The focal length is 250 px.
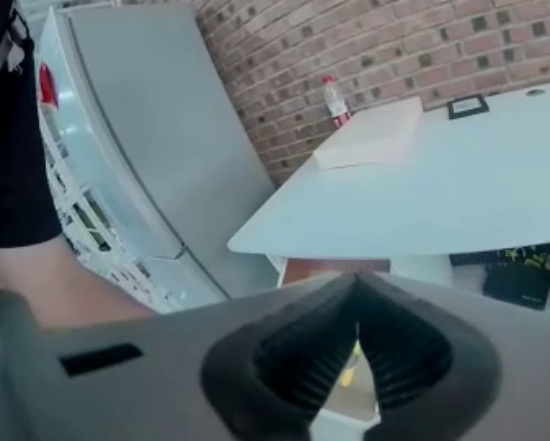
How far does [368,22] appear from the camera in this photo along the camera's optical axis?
0.569 m

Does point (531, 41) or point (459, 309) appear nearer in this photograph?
point (459, 309)

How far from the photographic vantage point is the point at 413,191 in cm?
38.5

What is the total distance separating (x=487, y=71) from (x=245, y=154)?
1.049m

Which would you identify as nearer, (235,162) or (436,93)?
(436,93)

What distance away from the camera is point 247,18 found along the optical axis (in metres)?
0.799

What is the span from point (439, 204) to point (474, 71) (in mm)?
570

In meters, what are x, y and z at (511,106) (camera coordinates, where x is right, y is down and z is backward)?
(0.607, -0.266, -0.382)

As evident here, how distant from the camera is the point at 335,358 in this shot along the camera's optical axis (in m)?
0.103

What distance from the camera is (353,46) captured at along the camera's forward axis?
25.66 inches

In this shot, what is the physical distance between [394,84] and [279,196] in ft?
1.791

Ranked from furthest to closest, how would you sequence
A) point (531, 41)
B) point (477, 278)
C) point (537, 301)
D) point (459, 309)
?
point (477, 278)
point (537, 301)
point (531, 41)
point (459, 309)

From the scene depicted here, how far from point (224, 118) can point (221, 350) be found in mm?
1107

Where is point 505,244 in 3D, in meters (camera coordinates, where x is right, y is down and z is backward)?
(0.261, 0.047, -0.209)

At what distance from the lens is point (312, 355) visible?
9.0 centimetres

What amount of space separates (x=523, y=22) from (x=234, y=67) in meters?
1.154

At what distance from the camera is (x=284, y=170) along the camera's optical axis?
1223 millimetres

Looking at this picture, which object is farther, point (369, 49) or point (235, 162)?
point (235, 162)

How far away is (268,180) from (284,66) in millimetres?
566

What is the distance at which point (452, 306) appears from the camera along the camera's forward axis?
0.225 ft

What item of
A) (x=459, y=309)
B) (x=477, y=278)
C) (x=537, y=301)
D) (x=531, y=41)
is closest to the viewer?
(x=459, y=309)

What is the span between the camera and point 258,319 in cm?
8.1

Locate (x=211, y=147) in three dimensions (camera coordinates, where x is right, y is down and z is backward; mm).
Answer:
(-274, -290, -1010)
